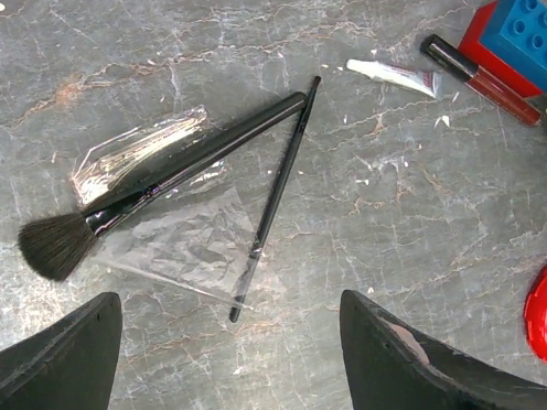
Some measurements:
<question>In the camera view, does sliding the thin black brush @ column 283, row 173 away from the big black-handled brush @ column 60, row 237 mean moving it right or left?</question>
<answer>Right.</answer>
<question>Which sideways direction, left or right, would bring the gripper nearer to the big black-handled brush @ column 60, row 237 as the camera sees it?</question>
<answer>Left.</answer>
